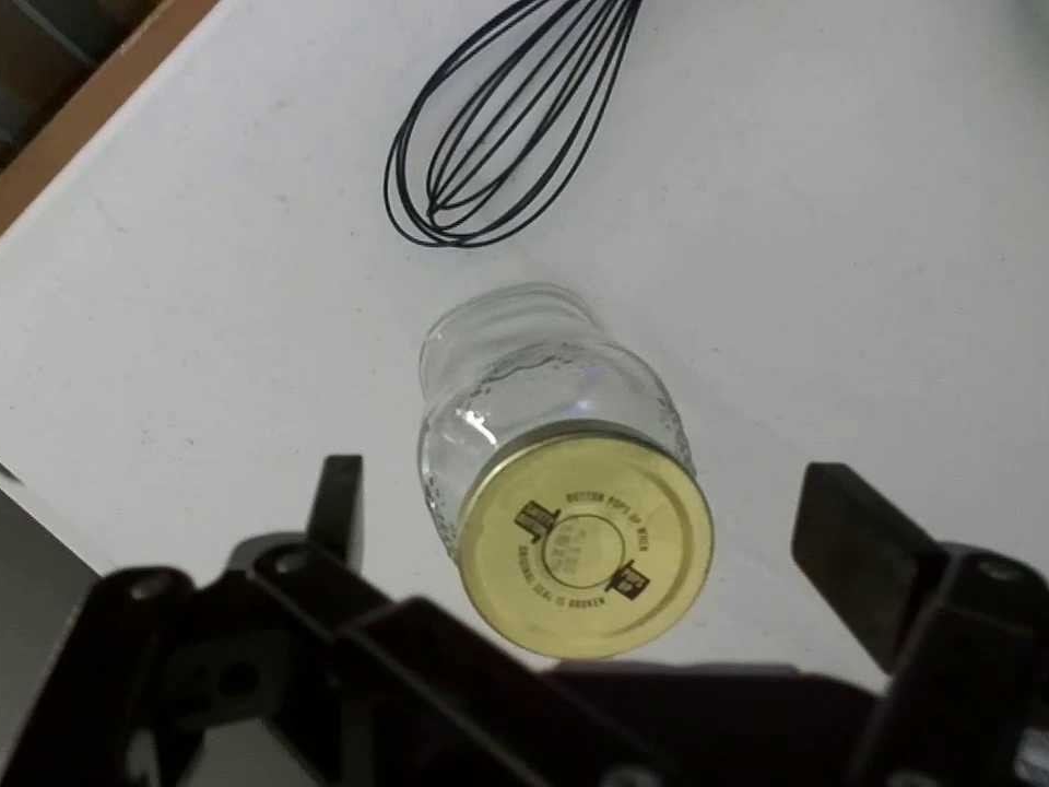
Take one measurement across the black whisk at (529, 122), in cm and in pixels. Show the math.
Physical span: about 7.3 cm
Opposite edges: (437, 68), (585, 155)
Span in the image = sqrt((585 - 437)^2 + (155 - 68)^2) = 172 px
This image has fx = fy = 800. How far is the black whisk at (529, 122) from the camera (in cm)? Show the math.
Depth = focal length * physical span / span in the image = 800 * 7.3 / 172 = 34.0 cm
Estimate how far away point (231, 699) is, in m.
0.11
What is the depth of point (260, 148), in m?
0.35
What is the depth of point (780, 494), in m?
0.40
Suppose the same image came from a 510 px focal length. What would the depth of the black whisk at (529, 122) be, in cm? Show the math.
Depth = focal length * physical span / span in the image = 510 * 7.3 / 172 = 21.6 cm
